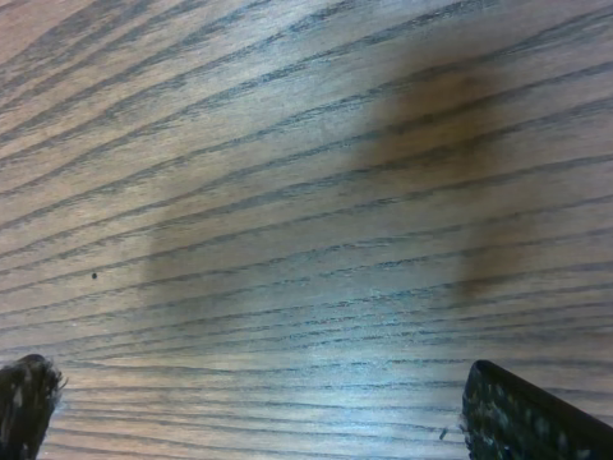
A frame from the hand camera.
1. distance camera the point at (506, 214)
109 mm
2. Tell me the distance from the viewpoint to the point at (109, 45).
109 mm
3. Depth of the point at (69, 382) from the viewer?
159 mm
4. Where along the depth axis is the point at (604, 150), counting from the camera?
101 mm
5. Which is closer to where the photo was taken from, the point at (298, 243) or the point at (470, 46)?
the point at (470, 46)
